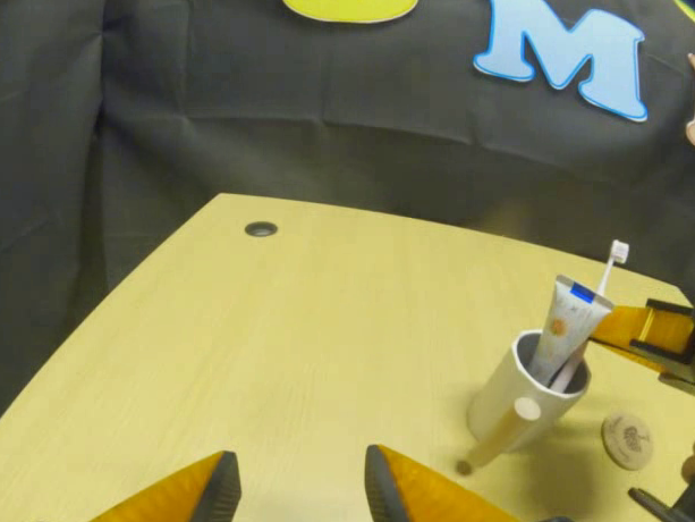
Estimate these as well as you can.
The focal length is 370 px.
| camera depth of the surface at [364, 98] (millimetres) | 744 |
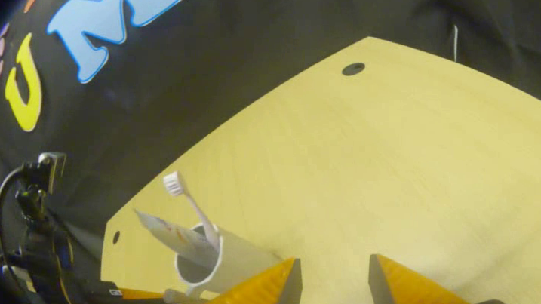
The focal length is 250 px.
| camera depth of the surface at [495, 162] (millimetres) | 186 |
